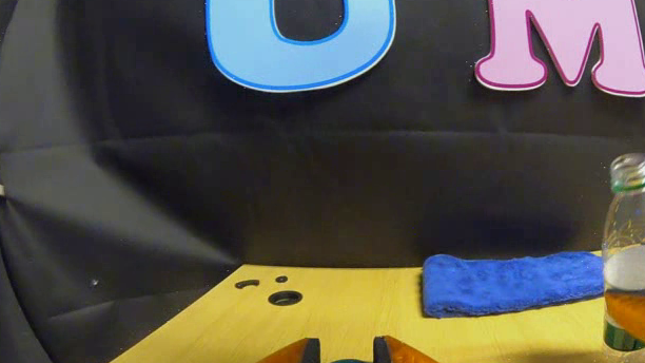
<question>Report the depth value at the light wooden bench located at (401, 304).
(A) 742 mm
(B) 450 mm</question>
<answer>B</answer>
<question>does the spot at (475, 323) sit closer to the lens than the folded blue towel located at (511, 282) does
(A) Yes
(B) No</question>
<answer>A</answer>
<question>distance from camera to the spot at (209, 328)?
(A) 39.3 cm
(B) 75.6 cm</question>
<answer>A</answer>
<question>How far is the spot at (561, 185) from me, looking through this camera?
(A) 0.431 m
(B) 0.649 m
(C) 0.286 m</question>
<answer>A</answer>
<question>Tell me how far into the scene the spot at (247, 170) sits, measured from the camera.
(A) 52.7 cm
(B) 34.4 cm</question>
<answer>A</answer>
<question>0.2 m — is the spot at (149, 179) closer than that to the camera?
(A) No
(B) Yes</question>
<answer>A</answer>
